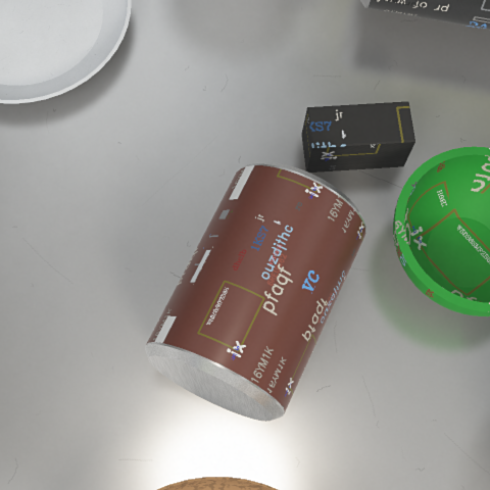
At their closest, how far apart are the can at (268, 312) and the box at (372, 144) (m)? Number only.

0.032

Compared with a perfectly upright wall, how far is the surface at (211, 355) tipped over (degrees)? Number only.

87

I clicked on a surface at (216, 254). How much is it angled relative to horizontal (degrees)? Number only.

38

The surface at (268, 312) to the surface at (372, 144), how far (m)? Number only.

0.128

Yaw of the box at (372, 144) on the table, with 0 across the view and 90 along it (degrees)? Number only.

5

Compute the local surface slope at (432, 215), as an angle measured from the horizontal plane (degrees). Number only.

42

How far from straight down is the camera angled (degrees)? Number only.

21

